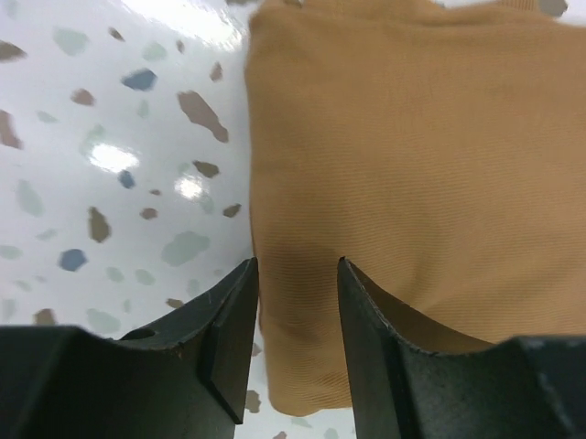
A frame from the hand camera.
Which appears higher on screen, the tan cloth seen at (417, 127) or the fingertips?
the tan cloth seen at (417, 127)

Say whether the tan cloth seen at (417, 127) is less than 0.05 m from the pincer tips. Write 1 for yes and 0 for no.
0

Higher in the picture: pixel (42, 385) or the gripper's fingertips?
the gripper's fingertips

